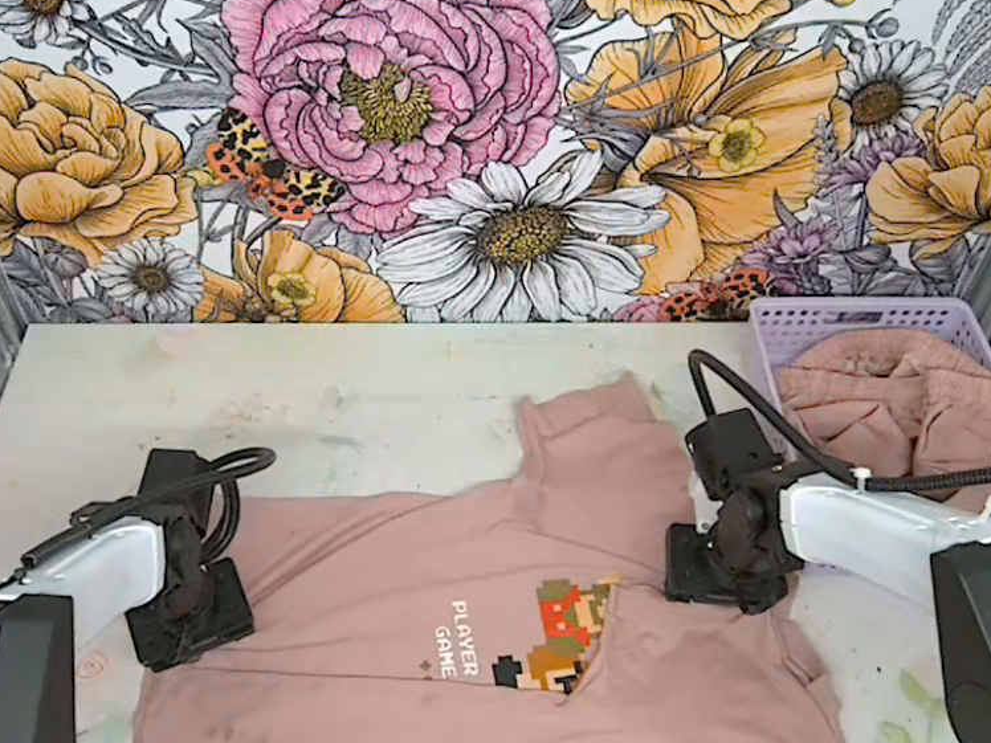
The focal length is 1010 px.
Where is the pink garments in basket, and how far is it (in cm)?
(885, 400), 107.4 cm
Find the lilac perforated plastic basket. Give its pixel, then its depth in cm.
(781, 323), 118.0 cm
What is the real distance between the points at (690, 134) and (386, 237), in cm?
35.9
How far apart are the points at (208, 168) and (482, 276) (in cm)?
34.2
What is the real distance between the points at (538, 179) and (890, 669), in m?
0.619
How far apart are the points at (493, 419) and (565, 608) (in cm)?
25.6
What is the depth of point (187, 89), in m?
1.028
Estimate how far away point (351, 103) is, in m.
1.046
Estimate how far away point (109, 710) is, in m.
0.923
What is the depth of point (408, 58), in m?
1.004
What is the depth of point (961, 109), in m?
1.052
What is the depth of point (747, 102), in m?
1.040
